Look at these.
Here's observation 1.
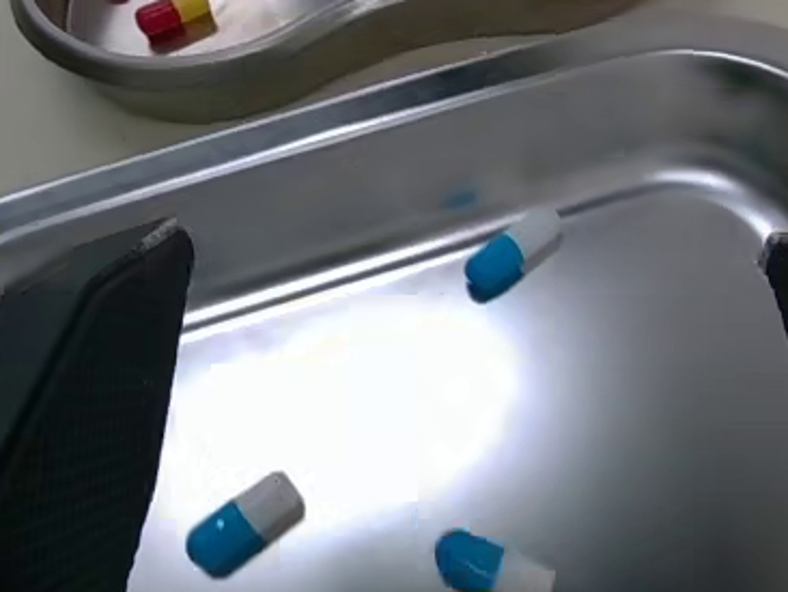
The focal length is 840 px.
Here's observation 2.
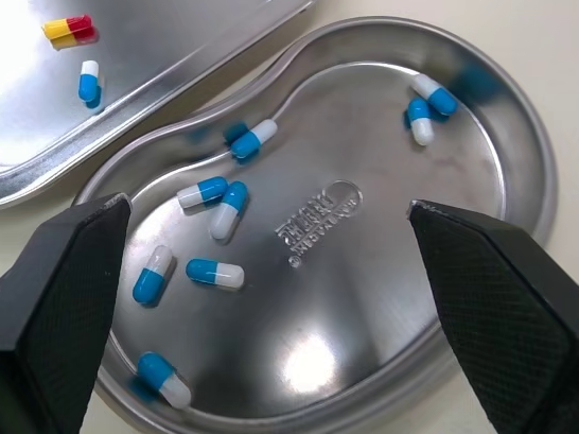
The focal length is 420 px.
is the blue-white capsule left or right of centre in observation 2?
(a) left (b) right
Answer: (a) left
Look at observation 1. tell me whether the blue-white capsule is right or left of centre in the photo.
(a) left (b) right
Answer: (a) left
